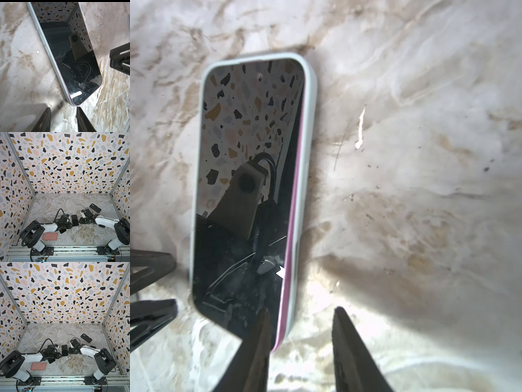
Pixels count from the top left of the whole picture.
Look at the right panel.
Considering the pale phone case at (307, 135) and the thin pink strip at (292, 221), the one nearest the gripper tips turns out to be the thin pink strip.
